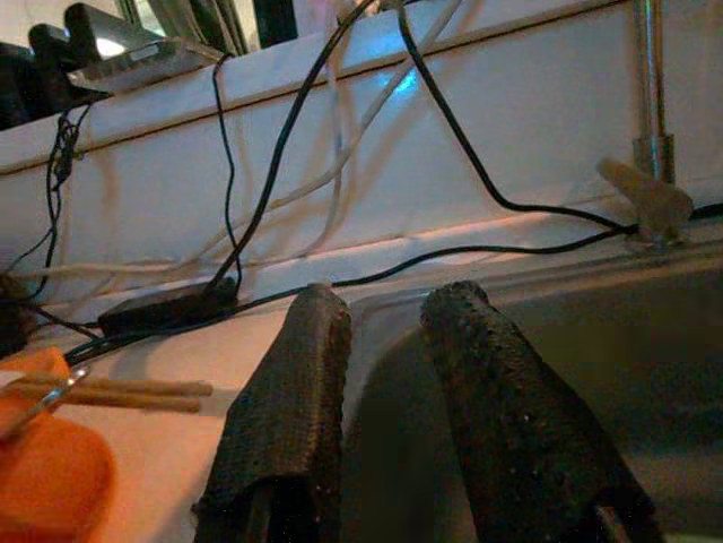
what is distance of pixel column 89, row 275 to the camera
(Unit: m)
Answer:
0.506 meters, roughly.
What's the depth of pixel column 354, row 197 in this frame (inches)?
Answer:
Around 17.0 inches.
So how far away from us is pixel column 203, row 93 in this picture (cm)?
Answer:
I'd say 41.2 centimeters.
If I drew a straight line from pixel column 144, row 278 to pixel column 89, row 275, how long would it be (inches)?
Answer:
I'd say 2.7 inches.
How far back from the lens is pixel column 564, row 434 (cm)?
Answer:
It's about 6.0 centimeters away.
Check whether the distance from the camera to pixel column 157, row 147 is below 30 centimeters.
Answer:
nope
